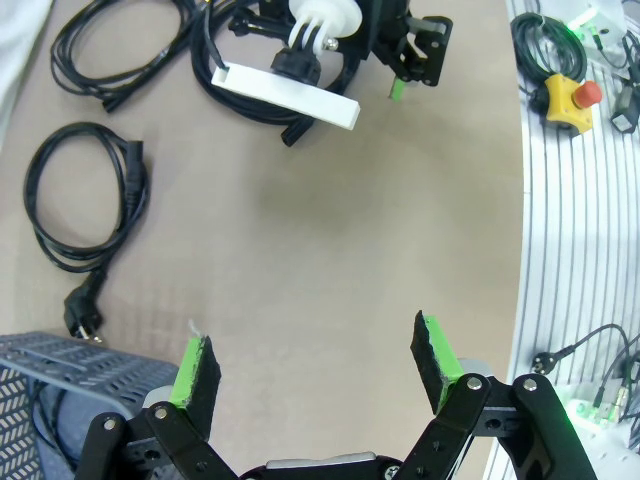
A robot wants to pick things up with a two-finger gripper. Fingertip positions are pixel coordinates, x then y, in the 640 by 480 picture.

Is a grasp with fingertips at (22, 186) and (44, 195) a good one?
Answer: Yes

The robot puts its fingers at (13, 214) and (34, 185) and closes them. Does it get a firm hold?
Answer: No

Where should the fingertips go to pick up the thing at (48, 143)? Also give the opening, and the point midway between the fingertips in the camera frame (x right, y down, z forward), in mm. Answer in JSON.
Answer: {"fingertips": [[60, 277], [67, 230]], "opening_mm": 48, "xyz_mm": [-259, 9, 302]}

